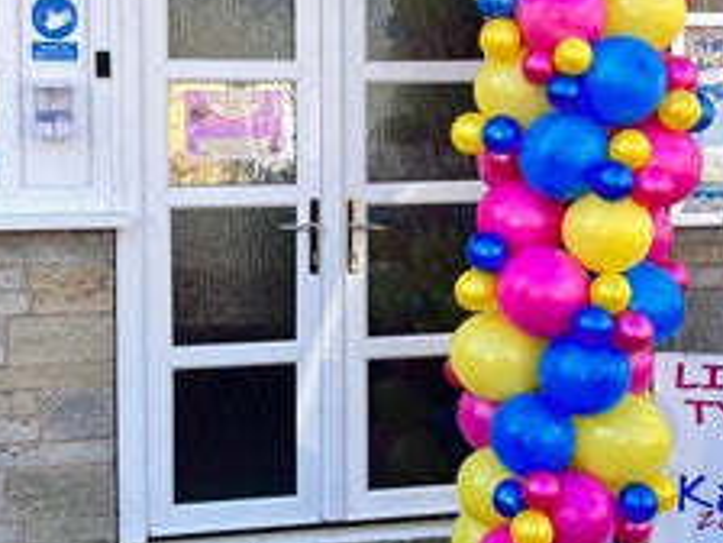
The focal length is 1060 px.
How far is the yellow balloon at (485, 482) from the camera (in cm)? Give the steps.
Edges: (488, 448), (488, 526)
Actual size ≈ 24.4 cm
Apparent size = 526 - 448 = 78 px
Depth = focal length * actual size / apparent size = 1060 * 24.4 / 78 = 331.6 cm
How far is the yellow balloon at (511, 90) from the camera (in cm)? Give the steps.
Edges: (473, 98), (546, 98)
Actual size ≈ 21.9 cm
Apparent size = 546 - 473 = 73 px
Depth = focal length * actual size / apparent size = 1060 * 21.9 / 73 = 318.0 cm
